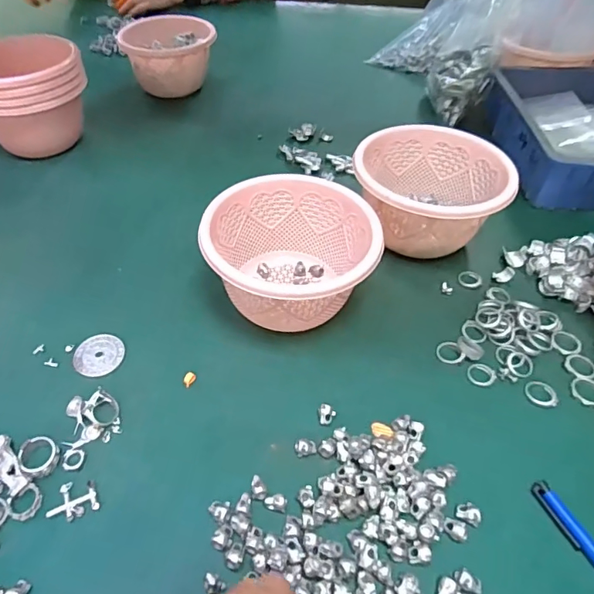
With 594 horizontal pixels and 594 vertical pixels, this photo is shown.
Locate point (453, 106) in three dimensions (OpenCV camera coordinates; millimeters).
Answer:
(215, -266, 659)

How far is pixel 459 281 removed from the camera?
18.87 inches

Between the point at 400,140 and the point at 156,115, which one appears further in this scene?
the point at 156,115

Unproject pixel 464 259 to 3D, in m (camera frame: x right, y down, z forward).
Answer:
(0.168, -0.040, 0.497)

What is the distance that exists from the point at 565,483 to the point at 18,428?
1.308 ft

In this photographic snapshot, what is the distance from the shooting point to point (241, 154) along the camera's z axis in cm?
62.9

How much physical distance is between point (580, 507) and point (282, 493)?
0.201 m

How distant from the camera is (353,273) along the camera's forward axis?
36.6 centimetres

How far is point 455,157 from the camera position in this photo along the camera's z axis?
1.703 ft

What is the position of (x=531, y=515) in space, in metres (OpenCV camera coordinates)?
(0.151, 0.141, 0.338)

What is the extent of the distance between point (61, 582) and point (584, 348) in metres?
0.432

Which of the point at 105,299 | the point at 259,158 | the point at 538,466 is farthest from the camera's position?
the point at 259,158

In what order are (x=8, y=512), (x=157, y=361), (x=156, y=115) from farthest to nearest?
(x=156, y=115) > (x=157, y=361) > (x=8, y=512)

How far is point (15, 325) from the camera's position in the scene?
0.419 meters

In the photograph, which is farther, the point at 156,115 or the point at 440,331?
the point at 156,115

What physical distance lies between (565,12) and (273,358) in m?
0.601

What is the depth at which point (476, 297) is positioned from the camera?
46.4 centimetres

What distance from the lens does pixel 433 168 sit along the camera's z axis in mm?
532

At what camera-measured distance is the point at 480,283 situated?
0.476 metres

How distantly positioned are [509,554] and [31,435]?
1.104 feet

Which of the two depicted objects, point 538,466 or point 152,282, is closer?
point 538,466

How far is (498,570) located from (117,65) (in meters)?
0.883

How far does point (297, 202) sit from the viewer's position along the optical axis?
0.456 m
